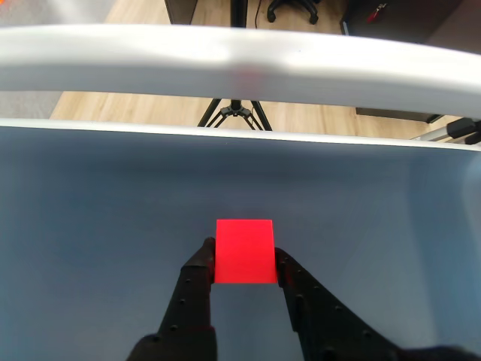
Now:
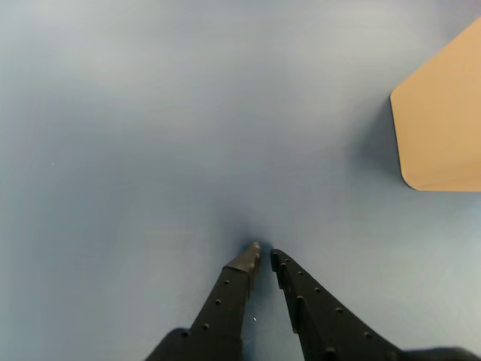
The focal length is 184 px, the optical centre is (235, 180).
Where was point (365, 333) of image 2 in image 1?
on the gripper
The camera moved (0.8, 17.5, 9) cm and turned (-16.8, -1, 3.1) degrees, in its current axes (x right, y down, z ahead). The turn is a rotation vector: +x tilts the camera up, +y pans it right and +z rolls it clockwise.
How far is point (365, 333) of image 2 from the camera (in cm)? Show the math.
Same point in image 1: it moves with the camera, so can't triangulate
Depth ≈ 6.2 cm
